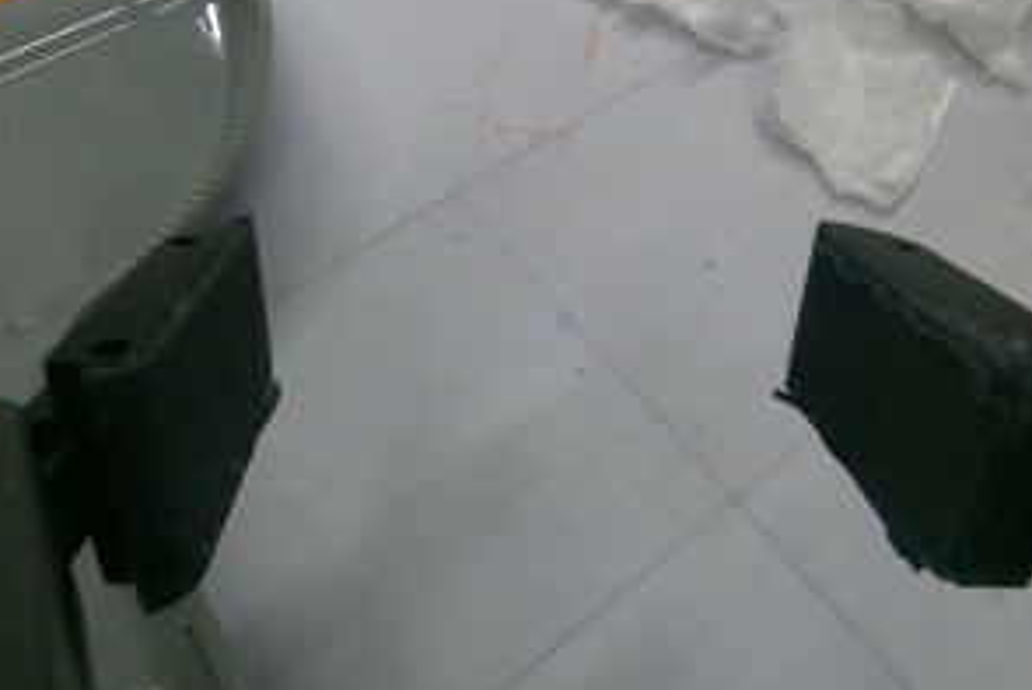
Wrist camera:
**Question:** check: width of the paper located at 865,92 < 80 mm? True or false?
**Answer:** True

